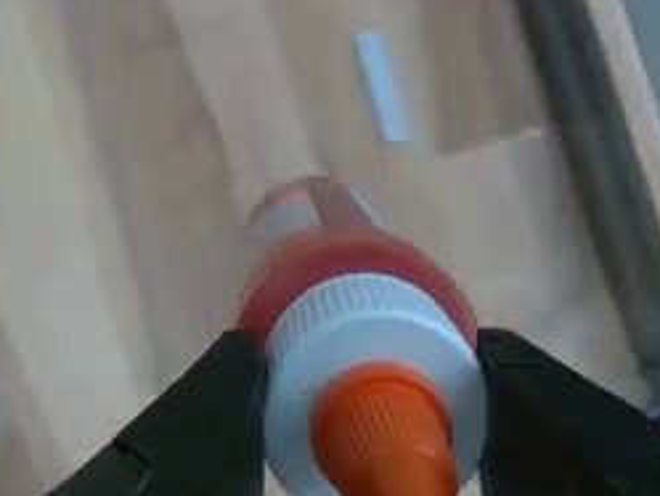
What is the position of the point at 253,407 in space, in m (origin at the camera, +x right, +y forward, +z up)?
(-0.008, 0.085, -0.016)

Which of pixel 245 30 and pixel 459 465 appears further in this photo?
pixel 245 30

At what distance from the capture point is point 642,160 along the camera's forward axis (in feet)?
1.07

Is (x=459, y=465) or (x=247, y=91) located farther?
(x=247, y=91)

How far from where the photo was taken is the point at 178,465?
0.232 feet

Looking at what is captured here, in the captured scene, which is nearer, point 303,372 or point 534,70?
point 303,372

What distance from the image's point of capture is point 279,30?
33.3 centimetres

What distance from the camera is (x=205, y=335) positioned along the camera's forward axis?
32.4 cm

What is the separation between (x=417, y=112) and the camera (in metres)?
0.34

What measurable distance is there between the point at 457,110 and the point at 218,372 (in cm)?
26.3

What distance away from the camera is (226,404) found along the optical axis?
0.08 meters

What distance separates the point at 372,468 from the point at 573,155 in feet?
0.90

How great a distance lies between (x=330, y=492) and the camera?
0.326 ft

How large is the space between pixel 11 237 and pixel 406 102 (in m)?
0.16

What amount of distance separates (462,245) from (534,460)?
0.25 m

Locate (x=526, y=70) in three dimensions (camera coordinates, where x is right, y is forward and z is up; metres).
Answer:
(0.077, 0.341, 0.070)

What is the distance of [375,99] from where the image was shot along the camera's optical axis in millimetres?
335

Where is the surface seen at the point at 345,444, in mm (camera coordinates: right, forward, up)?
(2, 92, -21)

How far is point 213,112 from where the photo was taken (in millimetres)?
329

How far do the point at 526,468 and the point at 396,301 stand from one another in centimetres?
2.4

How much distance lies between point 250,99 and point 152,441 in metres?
0.27
